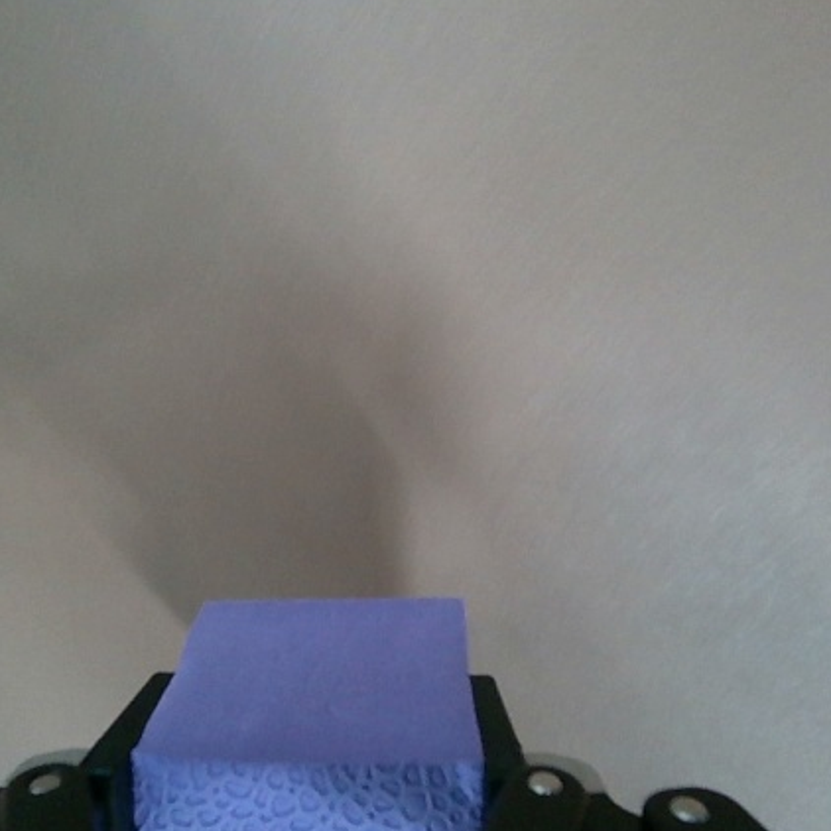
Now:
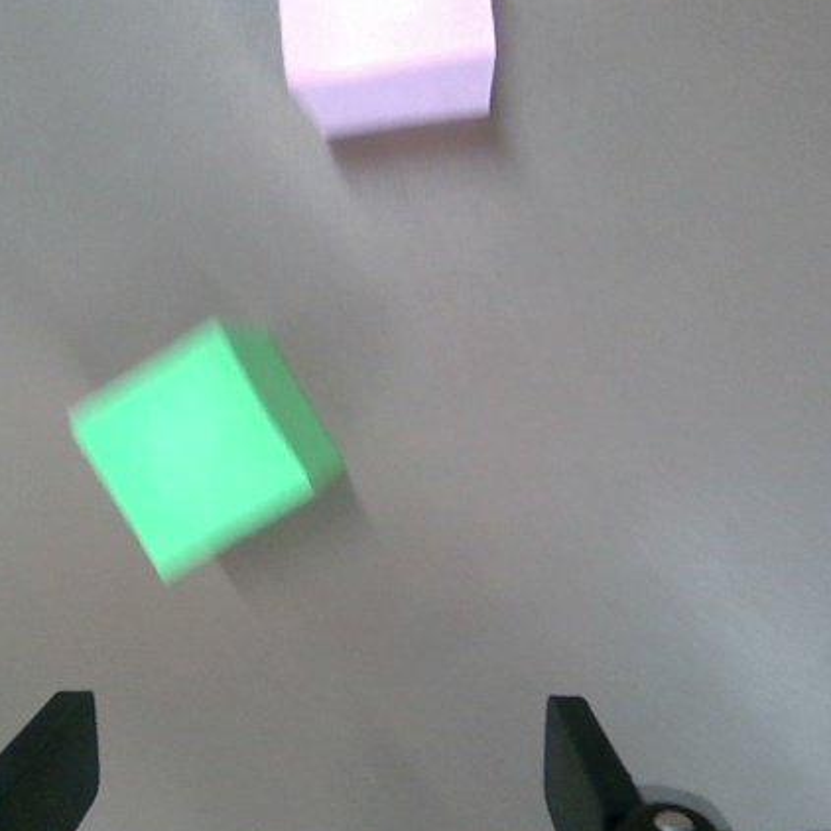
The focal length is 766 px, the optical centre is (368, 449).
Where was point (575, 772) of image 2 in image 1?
on the gripper
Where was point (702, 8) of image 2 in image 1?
out of view
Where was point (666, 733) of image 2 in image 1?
[406, 465]
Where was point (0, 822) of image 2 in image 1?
on the gripper
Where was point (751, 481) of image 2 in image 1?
[532, 50]
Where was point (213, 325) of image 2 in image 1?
out of view
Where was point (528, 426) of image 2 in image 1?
out of view
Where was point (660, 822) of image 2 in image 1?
on the gripper
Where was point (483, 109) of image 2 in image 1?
out of view
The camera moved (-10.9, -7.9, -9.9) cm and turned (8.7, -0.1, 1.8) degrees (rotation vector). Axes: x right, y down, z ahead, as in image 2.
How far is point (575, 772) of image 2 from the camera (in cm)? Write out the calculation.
In image 1: it moves with the camera, so can't triangulate
Depth ≈ 12.6 cm
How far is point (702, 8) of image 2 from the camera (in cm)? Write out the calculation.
In image 1: out of view, so can't triangulate
Depth ≈ 26.7 cm
